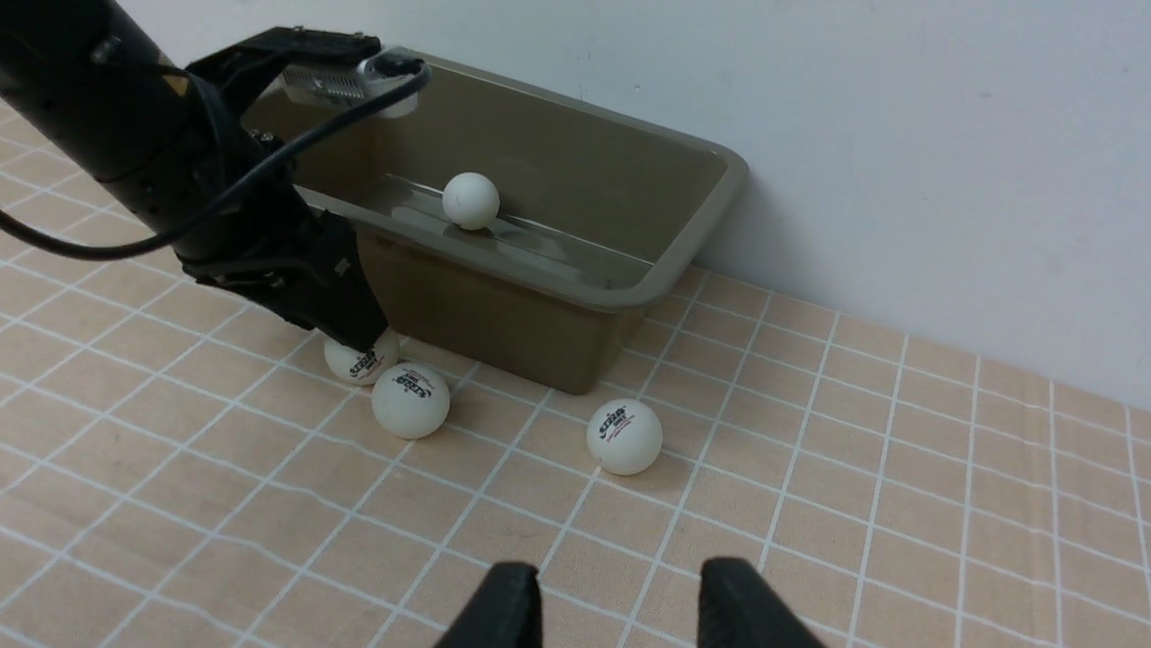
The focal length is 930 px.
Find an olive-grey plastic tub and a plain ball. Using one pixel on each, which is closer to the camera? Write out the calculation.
Olive-grey plastic tub: pixel (525, 294), depth ~ 48.7 cm
Plain ball: pixel (470, 198), depth ~ 64.5 cm
Comparison: 48.7 < 64.5
Closer to the camera: olive-grey plastic tub
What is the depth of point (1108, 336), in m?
0.60
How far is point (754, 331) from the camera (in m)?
0.62
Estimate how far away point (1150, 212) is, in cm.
55.3
